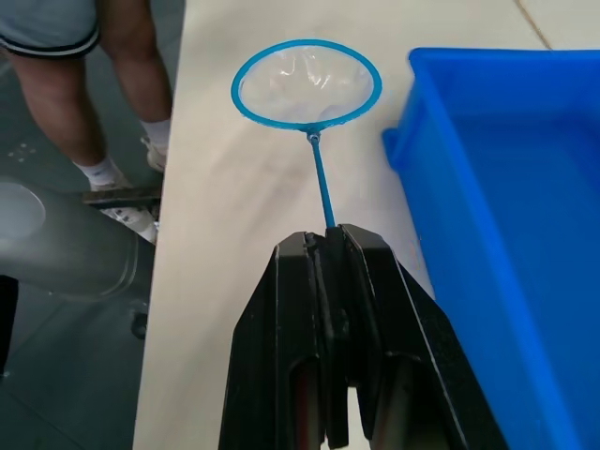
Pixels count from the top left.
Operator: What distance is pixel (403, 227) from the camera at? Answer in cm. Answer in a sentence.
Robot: Pixel (403, 227) appears at a camera distance of 25.6 centimetres.
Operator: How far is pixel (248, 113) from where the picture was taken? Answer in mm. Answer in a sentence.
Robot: Seen from the camera, pixel (248, 113) lies at a depth of 193 millimetres.
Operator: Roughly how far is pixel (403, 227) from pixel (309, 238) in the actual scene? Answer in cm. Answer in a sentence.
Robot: The estimated distance from pixel (309, 238) to pixel (403, 227) is 18.7 centimetres.
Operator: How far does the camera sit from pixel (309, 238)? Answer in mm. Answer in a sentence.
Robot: Pixel (309, 238) is at a depth of 83 millimetres.
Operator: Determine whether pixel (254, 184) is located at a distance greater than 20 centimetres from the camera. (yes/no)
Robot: Yes.
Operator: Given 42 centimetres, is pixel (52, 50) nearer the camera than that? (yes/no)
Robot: No.
